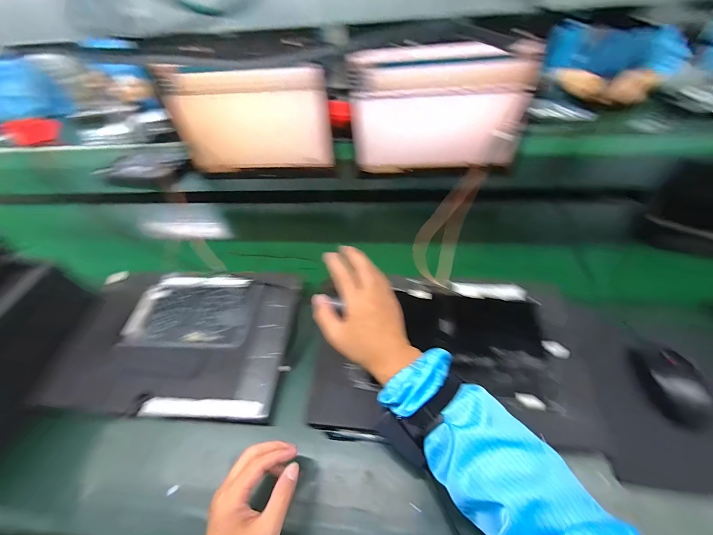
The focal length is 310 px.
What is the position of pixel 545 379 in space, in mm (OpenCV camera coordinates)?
(264, 156, 431)

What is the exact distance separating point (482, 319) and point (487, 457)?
47.2cm

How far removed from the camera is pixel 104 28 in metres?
0.314

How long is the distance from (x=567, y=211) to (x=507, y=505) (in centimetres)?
57.3

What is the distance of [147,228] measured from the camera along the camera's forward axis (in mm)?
917

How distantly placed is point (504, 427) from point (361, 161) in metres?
0.607

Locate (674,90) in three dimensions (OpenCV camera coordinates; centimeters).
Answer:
(96.2, -53.6, 94.1)

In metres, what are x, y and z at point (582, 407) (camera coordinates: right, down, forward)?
(0.302, 0.187, 0.412)

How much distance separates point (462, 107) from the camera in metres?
0.625

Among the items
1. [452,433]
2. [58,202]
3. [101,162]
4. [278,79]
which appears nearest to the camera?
[452,433]

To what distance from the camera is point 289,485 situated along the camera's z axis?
331 mm

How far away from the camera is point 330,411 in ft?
1.415

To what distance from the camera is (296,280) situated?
57.5 cm

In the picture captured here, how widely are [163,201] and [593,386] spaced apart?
3.536ft

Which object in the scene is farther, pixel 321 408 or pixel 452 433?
pixel 321 408

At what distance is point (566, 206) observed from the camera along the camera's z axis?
2.097 ft

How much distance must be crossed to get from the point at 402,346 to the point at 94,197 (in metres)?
0.904

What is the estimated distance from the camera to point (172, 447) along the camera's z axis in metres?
0.448

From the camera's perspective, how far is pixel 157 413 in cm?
44.5

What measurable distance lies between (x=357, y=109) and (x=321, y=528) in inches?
27.59

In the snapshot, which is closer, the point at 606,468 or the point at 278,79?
the point at 606,468

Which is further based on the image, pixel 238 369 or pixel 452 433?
pixel 238 369

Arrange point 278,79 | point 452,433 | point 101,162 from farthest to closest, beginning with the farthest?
point 101,162 → point 278,79 → point 452,433
